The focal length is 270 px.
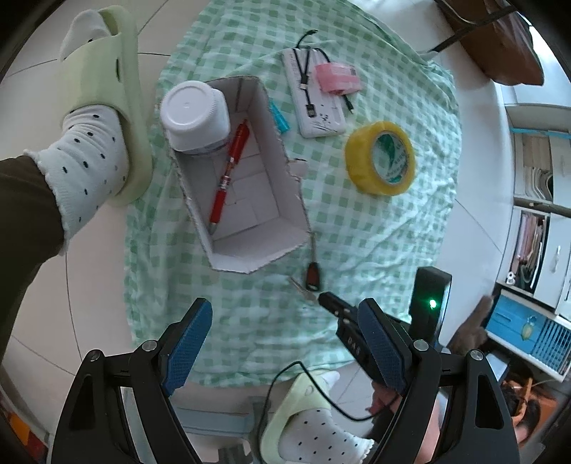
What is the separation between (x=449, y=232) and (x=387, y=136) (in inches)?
12.92

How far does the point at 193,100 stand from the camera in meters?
0.12

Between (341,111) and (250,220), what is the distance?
20.7cm

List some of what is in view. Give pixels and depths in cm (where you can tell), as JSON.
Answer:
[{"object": "yellow tape roll", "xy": [380, 162], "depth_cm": 33.9}, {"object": "open white cardboard box", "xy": [246, 200], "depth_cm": 28.2}, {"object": "key", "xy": [313, 275], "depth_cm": 33.8}, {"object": "green checked cloth", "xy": [357, 221], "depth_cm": 34.9}, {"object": "white power bank", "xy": [314, 96], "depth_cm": 26.3}, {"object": "teal cap", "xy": [280, 120]}]

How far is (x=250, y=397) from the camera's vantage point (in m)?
0.38

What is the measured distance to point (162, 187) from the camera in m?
0.25

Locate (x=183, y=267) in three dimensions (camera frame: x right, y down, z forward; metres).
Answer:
(-0.134, 0.032, 0.276)

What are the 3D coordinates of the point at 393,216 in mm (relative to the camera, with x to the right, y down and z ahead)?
(198, -50, 370)

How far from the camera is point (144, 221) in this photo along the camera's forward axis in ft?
0.82

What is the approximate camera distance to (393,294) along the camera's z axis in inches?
16.73

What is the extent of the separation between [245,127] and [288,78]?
0.337ft

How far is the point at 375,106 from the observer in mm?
311

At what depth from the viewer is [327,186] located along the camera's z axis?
31.8cm

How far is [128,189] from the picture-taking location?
0.746ft

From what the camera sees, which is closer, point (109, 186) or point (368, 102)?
point (109, 186)

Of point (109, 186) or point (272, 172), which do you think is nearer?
point (109, 186)

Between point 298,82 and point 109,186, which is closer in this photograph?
point 109,186

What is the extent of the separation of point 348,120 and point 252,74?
0.16 m
